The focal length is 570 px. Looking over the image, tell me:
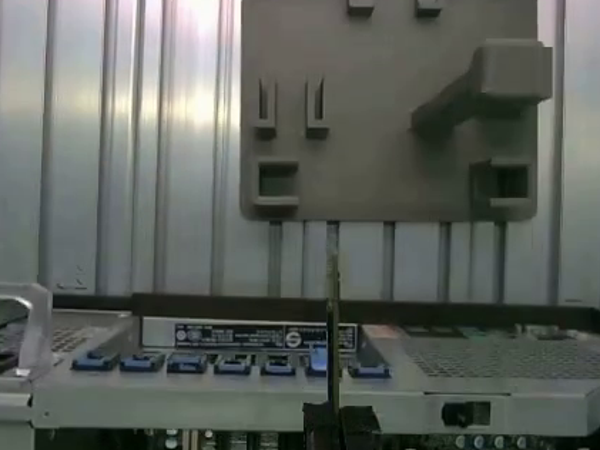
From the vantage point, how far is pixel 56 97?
0.389 meters

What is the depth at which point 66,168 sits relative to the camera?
38.9 centimetres

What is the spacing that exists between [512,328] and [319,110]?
0.195 meters

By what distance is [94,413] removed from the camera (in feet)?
0.726

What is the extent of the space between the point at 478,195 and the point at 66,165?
283mm

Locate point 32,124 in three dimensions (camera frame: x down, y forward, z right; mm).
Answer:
(-70, 388, -185)

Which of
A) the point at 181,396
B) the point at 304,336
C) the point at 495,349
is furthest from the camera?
the point at 304,336

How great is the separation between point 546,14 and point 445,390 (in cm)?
30.0

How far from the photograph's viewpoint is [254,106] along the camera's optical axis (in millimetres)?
363

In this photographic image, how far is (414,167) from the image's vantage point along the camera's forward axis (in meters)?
0.390

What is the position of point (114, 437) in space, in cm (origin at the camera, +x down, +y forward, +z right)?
(11.7, 31.1, -10.2)

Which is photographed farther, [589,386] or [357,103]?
[357,103]

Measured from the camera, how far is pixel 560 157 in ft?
1.314

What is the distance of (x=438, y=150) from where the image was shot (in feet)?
1.281

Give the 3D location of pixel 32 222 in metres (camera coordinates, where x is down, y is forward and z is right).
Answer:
(-0.002, 0.388, -0.185)

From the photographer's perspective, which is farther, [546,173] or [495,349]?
[546,173]

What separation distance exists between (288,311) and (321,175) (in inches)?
3.72

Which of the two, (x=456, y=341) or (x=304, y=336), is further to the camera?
(x=304, y=336)

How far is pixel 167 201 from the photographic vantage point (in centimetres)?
39.2

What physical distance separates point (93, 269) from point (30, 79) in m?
0.139

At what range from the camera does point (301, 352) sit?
0.376m

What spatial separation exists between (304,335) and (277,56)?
190mm

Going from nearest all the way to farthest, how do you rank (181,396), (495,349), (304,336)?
1. (181,396)
2. (495,349)
3. (304,336)
